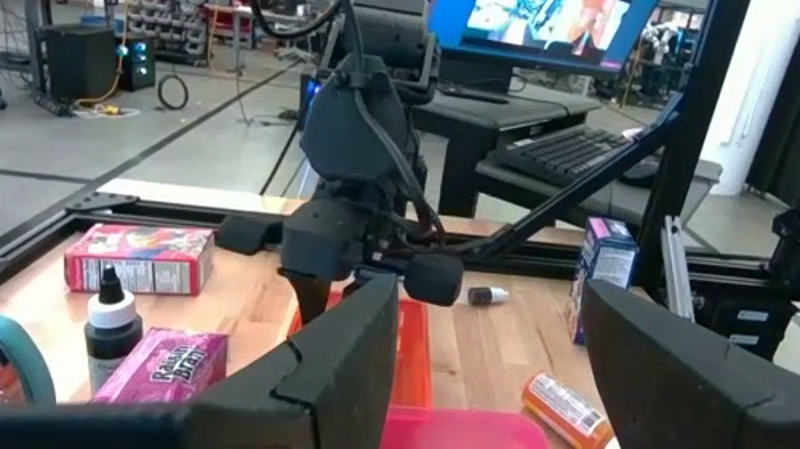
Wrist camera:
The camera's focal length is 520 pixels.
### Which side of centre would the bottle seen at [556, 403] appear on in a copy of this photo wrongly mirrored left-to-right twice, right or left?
right

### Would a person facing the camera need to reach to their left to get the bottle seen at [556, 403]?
yes

